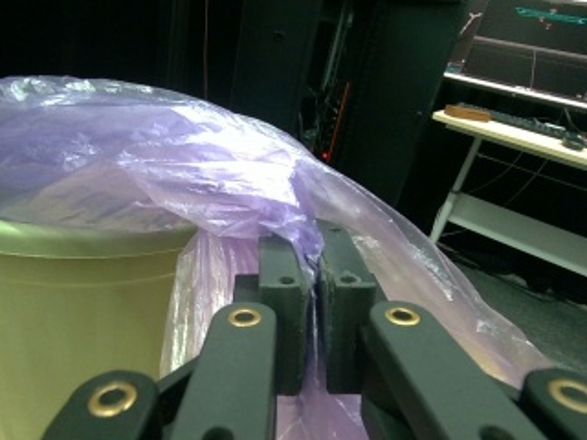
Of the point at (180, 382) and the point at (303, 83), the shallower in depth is the point at (180, 382).
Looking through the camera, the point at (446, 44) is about one hundred fifty-two centimetres away.
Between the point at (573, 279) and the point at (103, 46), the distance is two hundred twenty-two centimetres.
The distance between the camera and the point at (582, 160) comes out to one hundred thirty centimetres.
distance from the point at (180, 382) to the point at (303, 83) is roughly one hundred sixty-one centimetres
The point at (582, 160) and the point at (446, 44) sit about sixty-one centimetres from each other.
